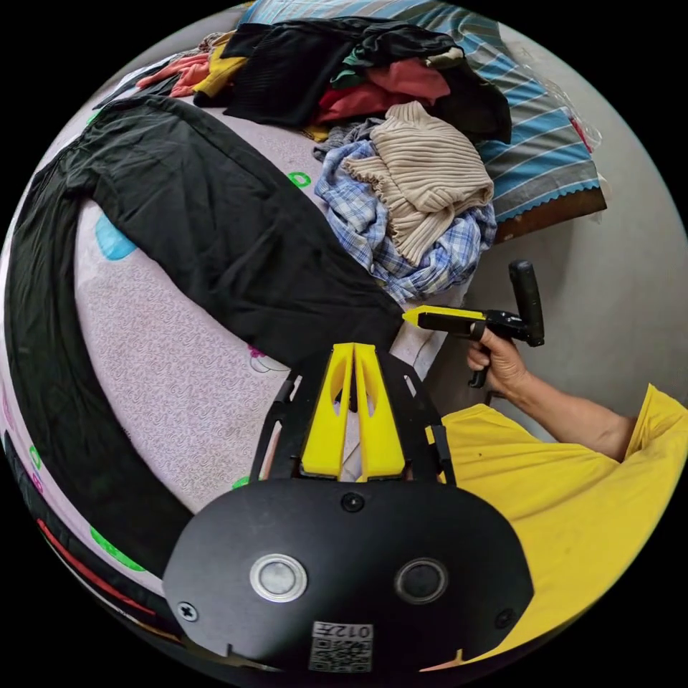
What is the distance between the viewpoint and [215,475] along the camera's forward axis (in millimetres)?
224

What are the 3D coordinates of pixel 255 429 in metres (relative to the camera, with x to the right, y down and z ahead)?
(-0.127, 0.109, 0.258)

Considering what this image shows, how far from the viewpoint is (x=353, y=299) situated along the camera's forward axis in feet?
1.070

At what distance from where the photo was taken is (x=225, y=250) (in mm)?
237

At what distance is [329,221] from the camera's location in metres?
0.305

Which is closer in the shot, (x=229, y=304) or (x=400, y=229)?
(x=229, y=304)

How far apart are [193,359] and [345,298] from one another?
243 millimetres

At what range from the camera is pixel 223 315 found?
23.7 cm

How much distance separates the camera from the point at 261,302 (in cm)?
26.6

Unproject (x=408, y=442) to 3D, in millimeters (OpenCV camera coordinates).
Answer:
(24, 34, 70)

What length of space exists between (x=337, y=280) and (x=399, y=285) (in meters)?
0.119

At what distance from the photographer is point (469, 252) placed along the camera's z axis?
33.1cm

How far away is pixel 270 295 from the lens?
0.272 meters

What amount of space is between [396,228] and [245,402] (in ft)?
1.199

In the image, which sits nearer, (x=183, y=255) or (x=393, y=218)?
(x=183, y=255)

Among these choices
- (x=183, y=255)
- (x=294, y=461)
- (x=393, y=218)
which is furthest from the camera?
(x=393, y=218)

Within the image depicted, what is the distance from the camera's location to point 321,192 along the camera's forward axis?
11.13 inches

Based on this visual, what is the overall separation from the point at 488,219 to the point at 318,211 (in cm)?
43.3

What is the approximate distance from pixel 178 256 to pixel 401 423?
32.1cm

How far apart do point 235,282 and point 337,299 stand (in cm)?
15.5

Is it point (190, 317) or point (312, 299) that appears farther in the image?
point (312, 299)

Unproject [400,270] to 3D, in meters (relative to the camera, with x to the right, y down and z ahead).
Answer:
(0.098, -0.147, 0.341)

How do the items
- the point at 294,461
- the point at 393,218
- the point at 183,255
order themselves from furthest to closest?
the point at 393,218 → the point at 183,255 → the point at 294,461
